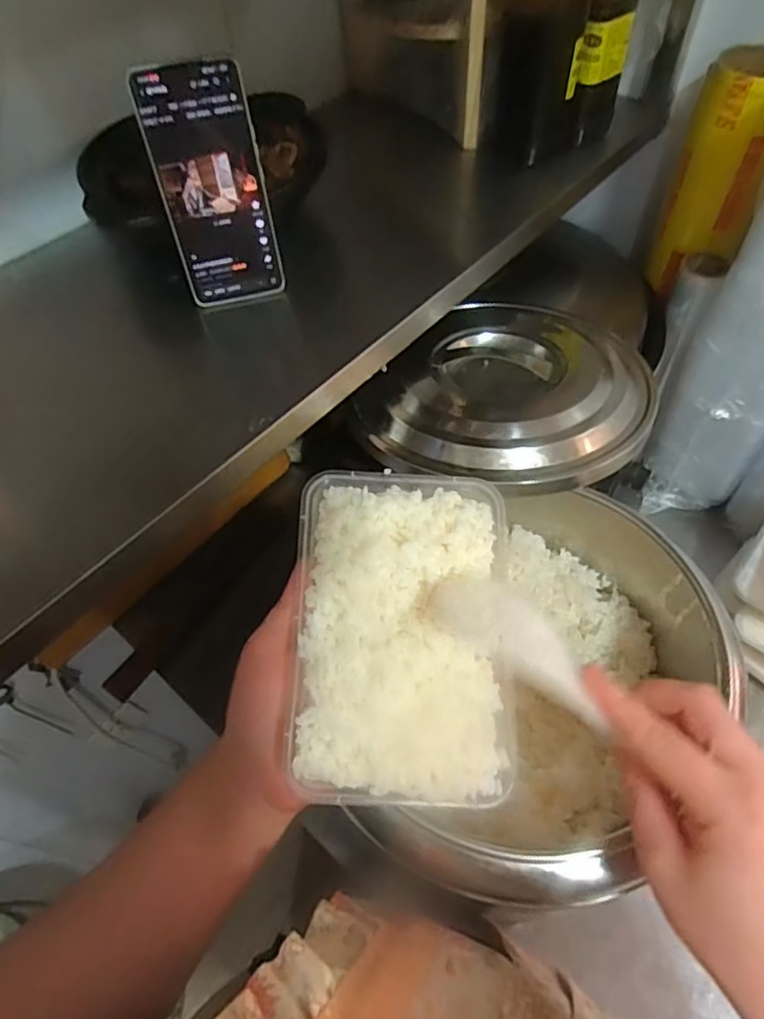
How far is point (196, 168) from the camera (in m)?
0.447
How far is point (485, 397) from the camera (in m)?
0.478
